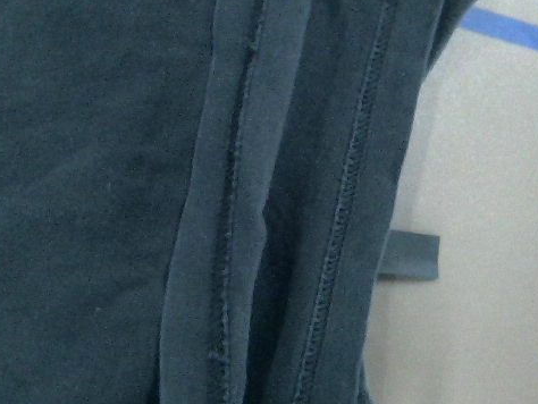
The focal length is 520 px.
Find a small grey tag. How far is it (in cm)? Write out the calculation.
Location: (412, 258)
Edges: (407, 279), (410, 231)
Apparent size = √((410 - 407)² + (279 - 231)²) = 48 px
Real size ≈ 1.7 cm
Distance = focal length · real size / apparent size = 520 · 1.7 / 48 = 18.4 cm
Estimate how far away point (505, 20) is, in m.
0.202
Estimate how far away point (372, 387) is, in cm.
18.8
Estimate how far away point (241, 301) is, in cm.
17.6
